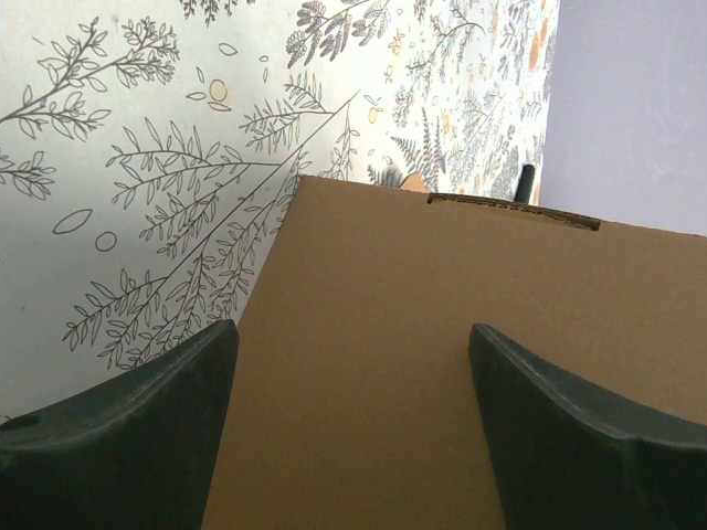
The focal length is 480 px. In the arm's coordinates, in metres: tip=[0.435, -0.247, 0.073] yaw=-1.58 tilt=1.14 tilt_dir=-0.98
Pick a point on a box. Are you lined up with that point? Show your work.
Box: at (677, 315)
Where the gripper would land if lowered straight down: (213, 293)
Offset right in the image ≈ 0.028 m
Offset up in the image ≈ 0.013 m (measured parallel to the ground, though from here the point appears below the landing spot)
Image right, in the arm's axes = (cos(yaw), sin(yaw)) = (cos(-1.58), sin(-1.58)) = (-0.009, -1.000)
Image up, in the arm's axes = (-sin(yaw), cos(yaw)) = (1.000, -0.009)
Move = offset right × image right + offset up × image up = 0.028 × (-0.009, -1.000) + 0.013 × (1.000, -0.009) = (0.013, -0.028) m
New position = tip + move = (0.435, -0.247) + (0.013, -0.028) = (0.448, -0.275) m
Distance to move = √(0.013² + (-0.028)²) = 0.031 m
Lined up (within 0.02 m)? 0.031 ≥ 0.02, so no
